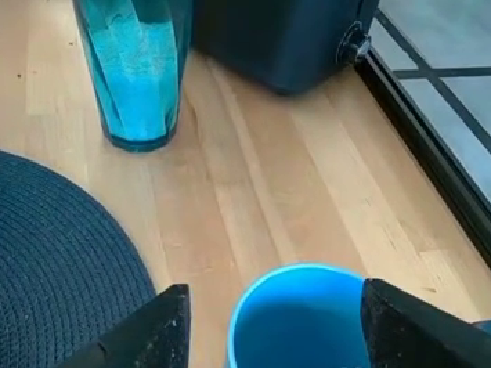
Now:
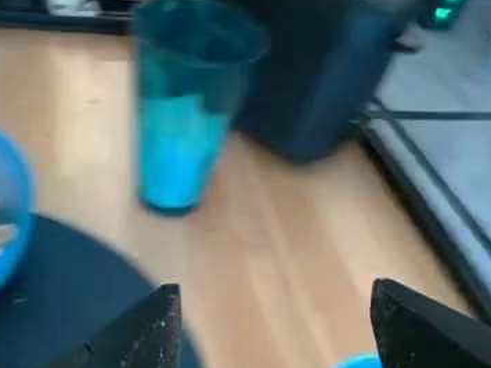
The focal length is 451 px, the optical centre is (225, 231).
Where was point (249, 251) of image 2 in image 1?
[222, 183]
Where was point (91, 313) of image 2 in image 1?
[42, 244]
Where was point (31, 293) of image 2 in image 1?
out of view
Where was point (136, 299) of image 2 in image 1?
[91, 231]
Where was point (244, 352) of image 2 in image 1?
[204, 284]
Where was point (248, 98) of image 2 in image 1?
[225, 24]
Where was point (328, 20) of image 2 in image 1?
out of view
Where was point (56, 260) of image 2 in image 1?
[11, 194]
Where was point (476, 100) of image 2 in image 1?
out of view
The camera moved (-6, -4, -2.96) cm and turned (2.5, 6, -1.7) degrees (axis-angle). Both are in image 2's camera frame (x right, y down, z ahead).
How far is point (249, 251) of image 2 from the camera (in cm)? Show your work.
In image 1: (222, 183)
Lens distortion: small
Without the rotation = (222, 183) rotated by (-2.5, -6, 1.7) degrees = (176, 202)
Shift in x = 176 − 249 = -73 px
Pixels from centre = 176 − 225 = -49 px
Depth = (focal length × move right − pixels from centre × move ahead) / shift = (451 × (-6) − (-49) × (-2.96)) / (-73) = (-2706 − 145.04) / (-73) = -2851.04 / (-73) = 39.1 cm
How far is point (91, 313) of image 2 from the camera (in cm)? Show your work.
In image 1: (42, 244)
Lens distortion: small
Without the rotation = (42, 244) rotated by (-2.5, -6, 1.7) degrees = (-17, 258)
Shift in x = -17 − 91 = -108 px
Pixels from centre = -17 − 225 = -242 px
Depth = (focal length × move right − pixels from centre × move ahead) / shift = (451 × (-6) − (-242) × (-2.96)) / (-108) = (-2706 − 716.32) / (-108) = -3422.32 / (-108) = 31.7 cm
